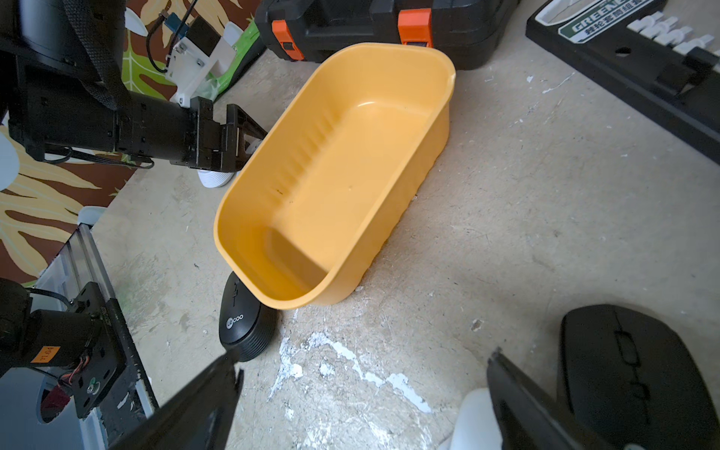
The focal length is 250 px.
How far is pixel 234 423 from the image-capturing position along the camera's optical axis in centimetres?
23.5

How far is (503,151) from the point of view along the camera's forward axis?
230 millimetres

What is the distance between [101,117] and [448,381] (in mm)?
344

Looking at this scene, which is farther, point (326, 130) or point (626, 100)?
point (326, 130)

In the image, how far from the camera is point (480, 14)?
223 mm

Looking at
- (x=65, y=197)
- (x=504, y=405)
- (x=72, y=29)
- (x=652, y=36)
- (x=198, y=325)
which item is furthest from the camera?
(x=65, y=197)

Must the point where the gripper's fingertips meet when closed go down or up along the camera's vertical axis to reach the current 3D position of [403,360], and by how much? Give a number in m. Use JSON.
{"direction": "down", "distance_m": 0.049}

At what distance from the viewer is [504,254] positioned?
19.8 cm

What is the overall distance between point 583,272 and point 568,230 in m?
0.03

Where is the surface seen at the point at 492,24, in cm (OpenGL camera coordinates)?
(12.5, 17.2, -23.3)

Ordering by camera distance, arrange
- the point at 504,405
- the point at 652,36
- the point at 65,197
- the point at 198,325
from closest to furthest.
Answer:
the point at 504,405 < the point at 652,36 < the point at 198,325 < the point at 65,197

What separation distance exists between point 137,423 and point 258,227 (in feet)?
0.79

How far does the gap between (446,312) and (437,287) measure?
0.063 ft

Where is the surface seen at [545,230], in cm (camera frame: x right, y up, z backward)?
(14.4, -0.4, -19.3)

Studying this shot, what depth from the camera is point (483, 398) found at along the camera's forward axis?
0.16m

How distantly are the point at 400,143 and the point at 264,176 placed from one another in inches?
6.04

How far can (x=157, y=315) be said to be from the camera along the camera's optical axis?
0.34 meters

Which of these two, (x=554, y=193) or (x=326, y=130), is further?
(x=326, y=130)

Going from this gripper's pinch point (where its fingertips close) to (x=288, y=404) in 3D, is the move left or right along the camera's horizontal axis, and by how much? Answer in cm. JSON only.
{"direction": "left", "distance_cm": 6.1}

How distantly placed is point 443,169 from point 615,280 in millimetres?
145

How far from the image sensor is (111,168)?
0.54 metres

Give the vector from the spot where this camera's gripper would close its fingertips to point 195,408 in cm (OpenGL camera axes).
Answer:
(-4.6, 0.2, 2.4)

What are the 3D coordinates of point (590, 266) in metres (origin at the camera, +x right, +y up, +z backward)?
(0.160, -0.027, -0.174)

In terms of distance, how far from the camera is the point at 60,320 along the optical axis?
32.8 cm

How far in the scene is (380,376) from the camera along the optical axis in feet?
0.66

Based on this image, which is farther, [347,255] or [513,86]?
[513,86]

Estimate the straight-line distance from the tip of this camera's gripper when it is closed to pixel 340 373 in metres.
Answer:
0.14
